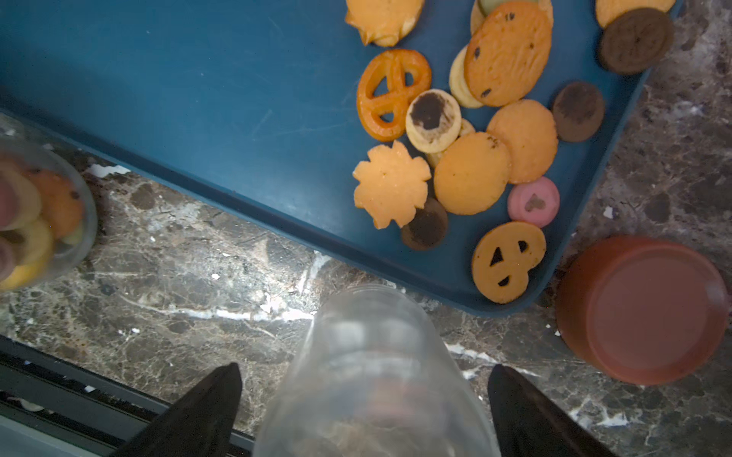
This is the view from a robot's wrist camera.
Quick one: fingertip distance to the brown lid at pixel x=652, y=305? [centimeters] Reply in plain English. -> Distance from the fingertips to the brown lid at pixel x=652, y=305: 17.7 cm.
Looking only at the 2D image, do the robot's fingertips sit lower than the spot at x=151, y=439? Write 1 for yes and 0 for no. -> 0.
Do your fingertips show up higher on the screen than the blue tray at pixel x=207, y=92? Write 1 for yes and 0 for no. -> 0.
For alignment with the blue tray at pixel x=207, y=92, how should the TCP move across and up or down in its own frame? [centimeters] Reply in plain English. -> The in-plane displacement from the gripper axis to the blue tray at pixel x=207, y=92 amounts to 9.7 cm to the left and 9.1 cm up.
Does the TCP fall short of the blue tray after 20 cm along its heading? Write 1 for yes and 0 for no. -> 0
